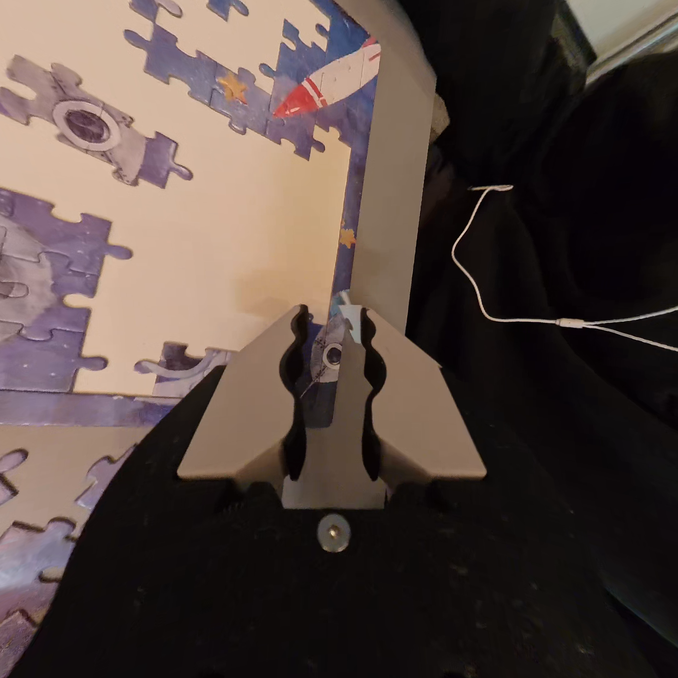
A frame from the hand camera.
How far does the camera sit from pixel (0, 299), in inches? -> Depth: 4.6 in.
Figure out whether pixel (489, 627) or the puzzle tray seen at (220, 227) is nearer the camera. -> That would be pixel (489, 627).
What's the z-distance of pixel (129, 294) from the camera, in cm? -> 14.0 cm or so.
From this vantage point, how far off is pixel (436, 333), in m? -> It's 0.261 m away.
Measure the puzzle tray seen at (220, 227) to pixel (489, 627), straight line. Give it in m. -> Roughly 0.184 m.
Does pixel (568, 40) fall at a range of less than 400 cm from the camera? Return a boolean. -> true
